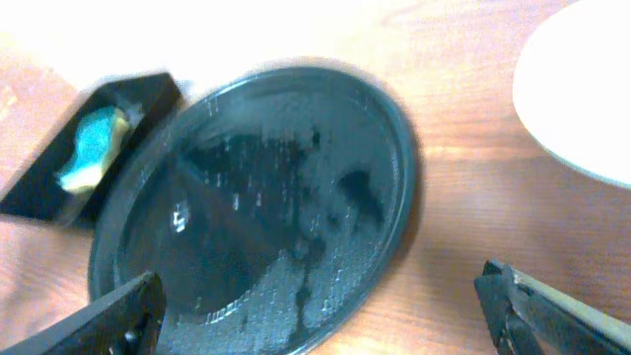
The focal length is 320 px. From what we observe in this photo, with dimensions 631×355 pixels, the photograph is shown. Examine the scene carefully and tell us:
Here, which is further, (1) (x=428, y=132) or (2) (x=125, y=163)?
(2) (x=125, y=163)

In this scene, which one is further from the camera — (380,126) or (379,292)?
(380,126)

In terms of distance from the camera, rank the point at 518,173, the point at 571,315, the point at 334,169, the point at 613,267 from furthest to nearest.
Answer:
the point at 334,169, the point at 518,173, the point at 613,267, the point at 571,315

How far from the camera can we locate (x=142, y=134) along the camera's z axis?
43.0cm

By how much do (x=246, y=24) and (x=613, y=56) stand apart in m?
0.518

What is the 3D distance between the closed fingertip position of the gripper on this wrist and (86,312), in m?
0.056

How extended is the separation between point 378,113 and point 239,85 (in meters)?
0.207

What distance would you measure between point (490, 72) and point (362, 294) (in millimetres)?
260

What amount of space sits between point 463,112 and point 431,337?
20.7 cm

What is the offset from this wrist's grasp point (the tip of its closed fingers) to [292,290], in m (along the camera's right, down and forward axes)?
(-0.017, 0.060, 0.170)

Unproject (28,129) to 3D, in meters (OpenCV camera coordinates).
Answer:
(-0.591, -0.097, 0.657)

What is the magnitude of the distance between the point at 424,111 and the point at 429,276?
169mm

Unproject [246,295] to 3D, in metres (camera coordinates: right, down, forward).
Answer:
(-0.057, 0.103, 0.277)

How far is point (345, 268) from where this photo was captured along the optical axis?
260 millimetres

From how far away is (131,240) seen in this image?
0.363 meters

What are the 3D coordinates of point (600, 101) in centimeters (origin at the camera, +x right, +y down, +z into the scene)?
(23.9, -6.2, 26.3)

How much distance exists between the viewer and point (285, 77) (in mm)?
417

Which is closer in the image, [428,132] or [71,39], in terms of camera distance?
[428,132]

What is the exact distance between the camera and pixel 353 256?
0.864 feet

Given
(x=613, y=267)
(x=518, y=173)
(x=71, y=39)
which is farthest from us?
(x=71, y=39)

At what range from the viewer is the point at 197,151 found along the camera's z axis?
41.2cm

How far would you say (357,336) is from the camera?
0.232m

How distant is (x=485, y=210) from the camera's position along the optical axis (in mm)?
251

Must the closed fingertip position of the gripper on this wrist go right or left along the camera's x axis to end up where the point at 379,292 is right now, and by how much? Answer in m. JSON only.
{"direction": "right", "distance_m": 0.051}

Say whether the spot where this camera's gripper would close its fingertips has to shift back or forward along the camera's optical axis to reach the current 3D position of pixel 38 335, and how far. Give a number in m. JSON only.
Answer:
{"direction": "back", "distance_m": 0.033}

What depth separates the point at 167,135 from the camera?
0.436 metres

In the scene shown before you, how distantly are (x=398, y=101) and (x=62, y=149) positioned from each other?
1.668 ft
